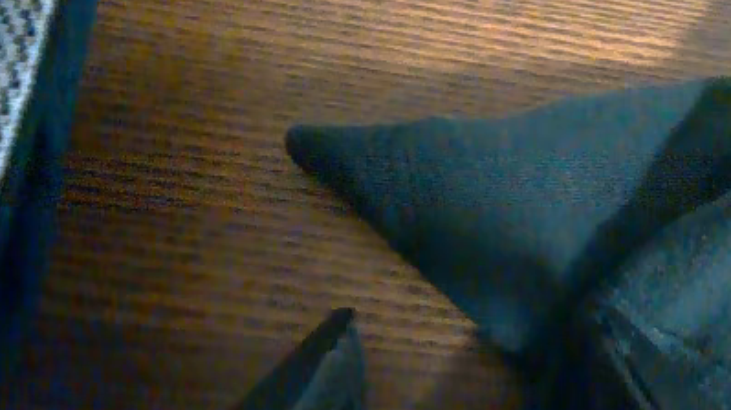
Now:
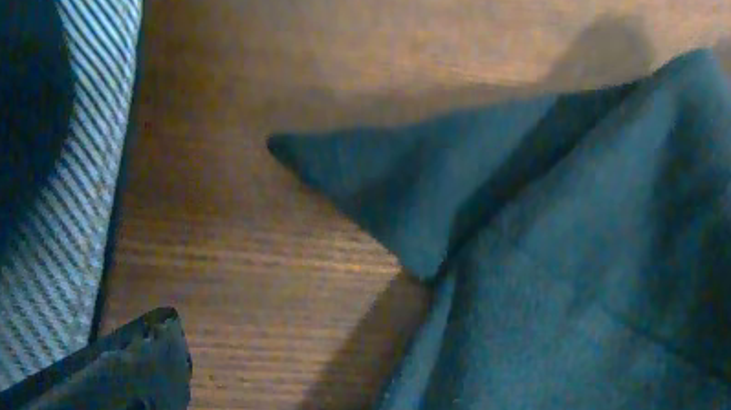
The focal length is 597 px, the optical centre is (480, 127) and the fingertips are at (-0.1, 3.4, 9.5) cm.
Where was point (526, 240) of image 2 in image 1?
[679, 301]
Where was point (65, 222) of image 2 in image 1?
out of view
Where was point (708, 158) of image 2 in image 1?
out of view
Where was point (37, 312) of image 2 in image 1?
out of view
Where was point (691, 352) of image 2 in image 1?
out of view
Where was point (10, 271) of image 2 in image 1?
out of view
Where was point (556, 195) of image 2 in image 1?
[726, 236]
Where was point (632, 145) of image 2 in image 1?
out of view
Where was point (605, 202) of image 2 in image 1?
out of view
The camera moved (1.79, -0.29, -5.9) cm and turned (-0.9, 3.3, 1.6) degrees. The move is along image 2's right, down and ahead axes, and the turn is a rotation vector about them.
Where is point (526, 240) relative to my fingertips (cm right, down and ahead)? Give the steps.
Same point in image 1: (679, 301)
Lens distortion: small
With the camera's turn undone = (679, 301) rotated by (0.9, -3.3, -1.6) degrees = (645, 283)
Parallax in x = 645 - 526 = 119 px
Pixels from centre = 645 - 480 = 165 px
Depth = (focal length × move right - pixels from centre × move ahead) / parallax = (597 × 1.79 - 165 × (-5.9)) / 119 = (1068.63 - (-973.5)) / 119 = 2042.13 / 119 = 17.2 cm
Right of the camera = (x - centre x) × depth / focal length = (526 - 480) × 17.2 / 597 = 1.3 cm
Down from the camera = (y - centre y) × depth / focal length = (240 - 127) × 17.2 / 597 = 3.3 cm
Offset = (right, down, depth) - fingertips = (1.3, 3.3, 17.2) - (-0.1, 3.4, 9.5) = (1.4, -0.1, 7.7) cm
Between the fingers? no
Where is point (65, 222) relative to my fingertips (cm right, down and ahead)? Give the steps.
Same point in image 1: out of view, so can't triangulate
Depth ≈ 11.4 cm
Right of the camera = (x - centre x) × depth / focal length = (65 - 480) × 11.4 / 597 = -7.9 cm
Down from the camera = (y - centre y) × depth / focal length = (222 - 127) × 11.4 / 597 = 1.8 cm
Offset = (right, down, depth) - fingertips = (-7.9, 1.8, 11.4) - (-0.1, 3.4, 9.5) = (-7.8, -1.6, 1.9) cm
Between the fingers? no
